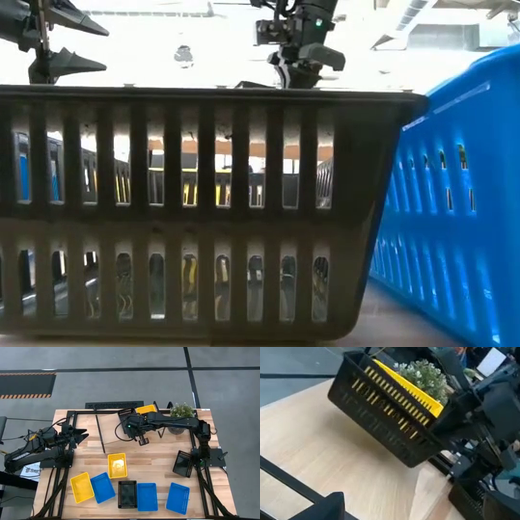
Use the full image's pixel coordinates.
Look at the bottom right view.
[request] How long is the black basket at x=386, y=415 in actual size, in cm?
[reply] 15.2 cm
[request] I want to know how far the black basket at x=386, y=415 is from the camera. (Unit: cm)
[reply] 33.1 cm
